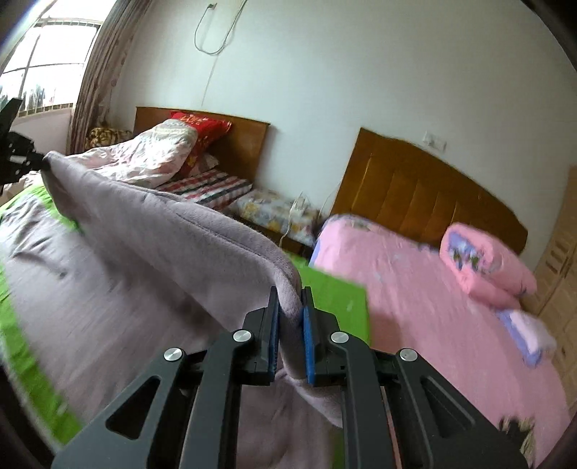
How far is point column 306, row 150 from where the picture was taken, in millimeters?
1478
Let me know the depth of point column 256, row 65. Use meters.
1.284
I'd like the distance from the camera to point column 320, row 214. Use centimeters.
157.7
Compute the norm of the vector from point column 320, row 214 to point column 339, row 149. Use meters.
0.480
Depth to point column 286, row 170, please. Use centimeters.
156.8
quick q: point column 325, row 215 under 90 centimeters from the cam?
nope
